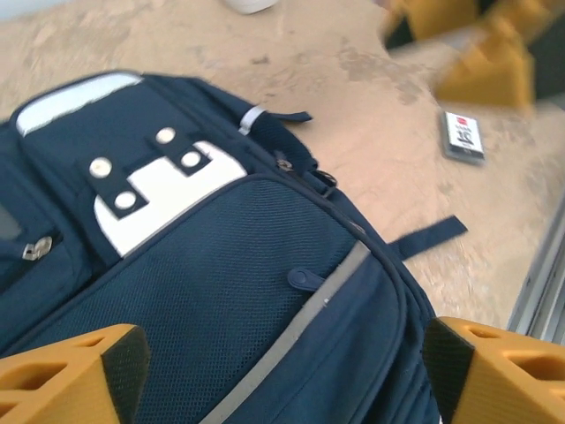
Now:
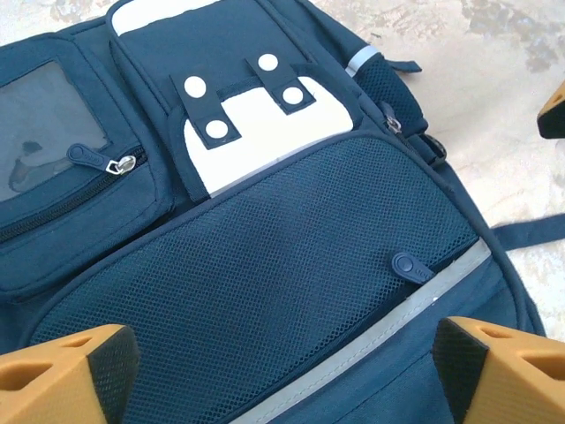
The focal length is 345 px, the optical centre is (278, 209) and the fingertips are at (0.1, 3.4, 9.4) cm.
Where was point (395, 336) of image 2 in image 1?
[297, 342]
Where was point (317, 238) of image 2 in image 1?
[222, 273]
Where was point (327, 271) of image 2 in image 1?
[234, 300]
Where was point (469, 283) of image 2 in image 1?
[355, 280]
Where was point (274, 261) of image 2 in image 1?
[186, 301]
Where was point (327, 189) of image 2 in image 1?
[226, 229]
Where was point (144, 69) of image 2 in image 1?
[51, 159]
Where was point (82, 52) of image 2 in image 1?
out of view
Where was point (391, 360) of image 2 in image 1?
[299, 364]
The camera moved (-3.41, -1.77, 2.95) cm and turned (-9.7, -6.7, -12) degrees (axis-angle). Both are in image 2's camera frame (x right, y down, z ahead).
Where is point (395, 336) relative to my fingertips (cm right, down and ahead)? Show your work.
Match in image 1: (297, 342)
Lens distortion: small
Corrected for the turn = (297, 342) rotated by (9.7, 6.7, 12) degrees = (315, 285)
Shift in x = 315 - 395 = -80 px
Pixels from centre = 315 - 278 = 37 px
Depth = (focal length · move right - pixels from centre · move ahead) / shift = (345 · (-3.41) - 37 · 2.95) / (-80) = (-1176.45 - 109.15) / (-80) = -1285.6 / (-80) = 16.1 cm
Right of the camera = (x - centre x) · depth / focal length = (395 - 278) · 16.1 / 345 = 5.5 cm
Down from the camera = (y - centre y) · depth / focal length = (336 - 209) · 16.1 / 345 = 5.9 cm
From the fingertips = (right, down, depth) - fingertips = (5.5, 5.9, 16.1) - (0.1, 3.4, 9.4) = (5.4, 2.5, 6.7) cm
If I closed now, would that point be between the fingertips? no
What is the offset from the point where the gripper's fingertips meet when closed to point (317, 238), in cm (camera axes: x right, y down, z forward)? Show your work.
Match in image 1: (222, 273)
Lens distortion: small
Corrected for the turn = (222, 273) rotated by (9.7, 6.7, 12) degrees = (257, 205)
Shift in x = 257 - 317 = -60 px
Pixels from centre = 257 - 278 = -21 px
Depth = (focal length · move right - pixels from centre · move ahead) / shift = (345 · (-3.41) - (-21) · 2.95) / (-60) = (-1176.45 - (-61.95)) / (-60) = -1114.5 / (-60) = 18.6 cm
Right of the camera = (x - centre x) · depth / focal length = (317 - 278) · 18.6 / 345 = 2.1 cm
Down from the camera = (y - centre y) · depth / focal length = (238 - 209) · 18.6 / 345 = 1.6 cm
From the fingertips = (right, down, depth) - fingertips = (2.1, 1.6, 18.6) - (0.1, 3.4, 9.4) = (2.0, -1.8, 9.2) cm
If I closed now, would that point be between the fingertips? no
